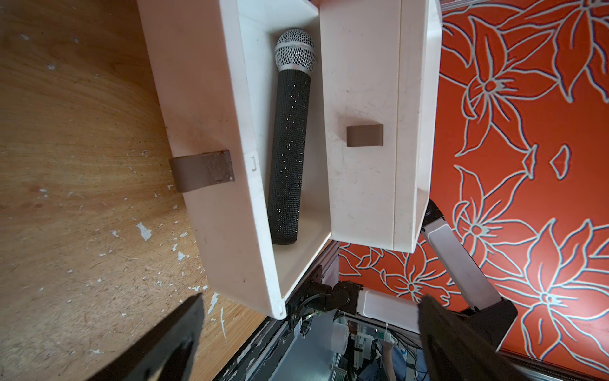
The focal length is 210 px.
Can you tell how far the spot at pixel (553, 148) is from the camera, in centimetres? 56.6 cm.
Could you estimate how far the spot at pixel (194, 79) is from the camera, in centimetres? Around 13.8 cm.
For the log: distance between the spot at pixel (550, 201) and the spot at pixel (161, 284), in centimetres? The distance is about 89.9 cm.
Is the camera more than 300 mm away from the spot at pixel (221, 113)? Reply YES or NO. NO.
